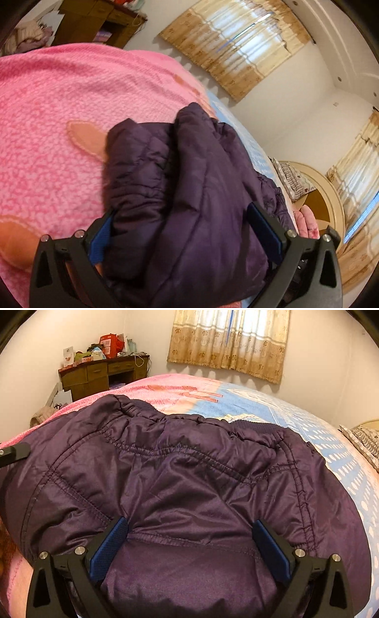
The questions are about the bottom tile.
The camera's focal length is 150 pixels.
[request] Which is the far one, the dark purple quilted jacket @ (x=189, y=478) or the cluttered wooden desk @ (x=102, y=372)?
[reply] the cluttered wooden desk
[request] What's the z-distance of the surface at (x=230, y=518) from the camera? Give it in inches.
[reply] 4.2 in
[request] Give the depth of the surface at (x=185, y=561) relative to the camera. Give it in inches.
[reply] 3.1 in
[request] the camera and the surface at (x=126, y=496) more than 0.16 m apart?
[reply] no
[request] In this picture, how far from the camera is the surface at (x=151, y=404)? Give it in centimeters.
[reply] 37.0 cm
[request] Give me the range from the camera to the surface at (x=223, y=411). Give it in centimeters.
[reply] 39.0 cm
